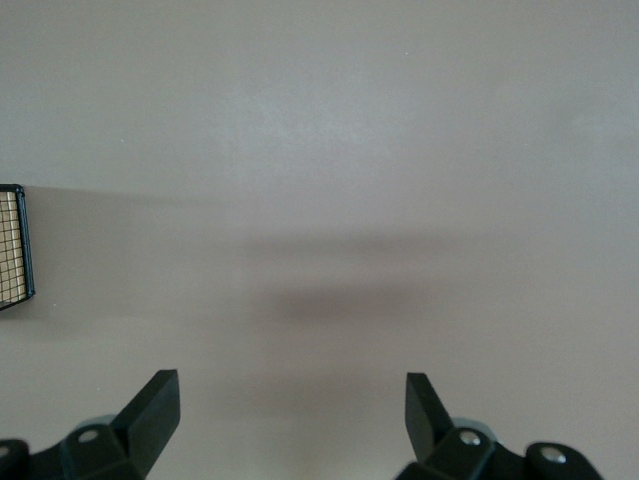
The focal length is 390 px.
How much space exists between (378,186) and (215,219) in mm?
227

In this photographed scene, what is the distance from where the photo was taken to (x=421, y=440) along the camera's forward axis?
0.13 meters

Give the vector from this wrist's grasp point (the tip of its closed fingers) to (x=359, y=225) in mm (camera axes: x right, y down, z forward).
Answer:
(63, -82, 367)

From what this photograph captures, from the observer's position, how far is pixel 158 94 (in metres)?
0.50

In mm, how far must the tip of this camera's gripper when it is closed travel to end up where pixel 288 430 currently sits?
475

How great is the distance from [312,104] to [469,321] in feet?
1.23

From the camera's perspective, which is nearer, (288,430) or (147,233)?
(147,233)

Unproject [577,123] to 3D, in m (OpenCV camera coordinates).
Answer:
(0.342, -0.158, 0.511)

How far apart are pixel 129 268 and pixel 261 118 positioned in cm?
27.7

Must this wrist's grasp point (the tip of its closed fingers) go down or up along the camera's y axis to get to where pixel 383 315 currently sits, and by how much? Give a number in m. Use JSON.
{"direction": "down", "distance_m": 0.046}

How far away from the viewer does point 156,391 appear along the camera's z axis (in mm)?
130

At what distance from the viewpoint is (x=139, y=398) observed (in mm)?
126

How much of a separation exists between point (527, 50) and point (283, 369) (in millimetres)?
546

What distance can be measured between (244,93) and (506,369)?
0.54 m

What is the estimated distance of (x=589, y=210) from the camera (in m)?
0.53

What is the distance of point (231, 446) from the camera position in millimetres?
583

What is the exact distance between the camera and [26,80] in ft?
1.63

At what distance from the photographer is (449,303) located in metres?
0.55

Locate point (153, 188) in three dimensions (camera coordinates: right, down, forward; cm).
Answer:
(-22.8, -7.2, 52.1)

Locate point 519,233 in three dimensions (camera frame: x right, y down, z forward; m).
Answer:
(0.275, -0.011, 0.535)

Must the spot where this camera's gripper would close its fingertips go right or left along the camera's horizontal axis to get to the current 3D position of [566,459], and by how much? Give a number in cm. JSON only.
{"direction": "right", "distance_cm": 7.0}

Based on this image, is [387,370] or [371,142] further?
[387,370]

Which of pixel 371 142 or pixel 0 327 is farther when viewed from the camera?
pixel 0 327

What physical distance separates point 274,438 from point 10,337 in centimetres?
41.0

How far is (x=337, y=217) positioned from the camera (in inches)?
20.83
